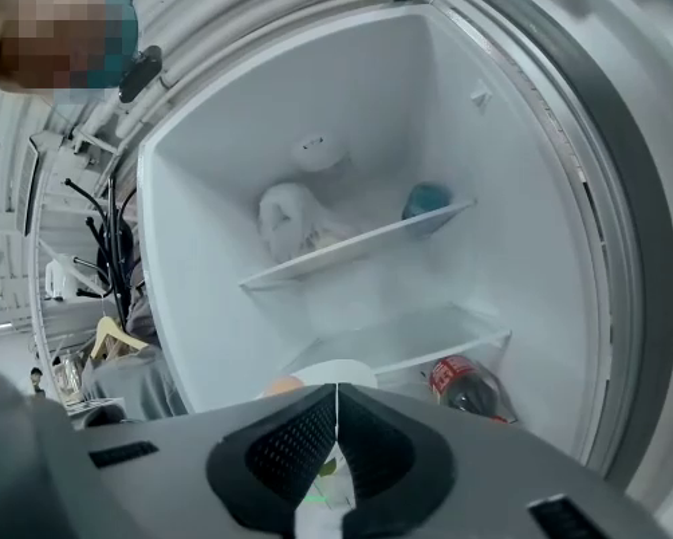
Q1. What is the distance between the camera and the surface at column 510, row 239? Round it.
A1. 8 inches.

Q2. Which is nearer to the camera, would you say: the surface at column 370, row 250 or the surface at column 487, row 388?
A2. The surface at column 487, row 388.

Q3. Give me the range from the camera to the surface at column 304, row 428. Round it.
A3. 3 inches.

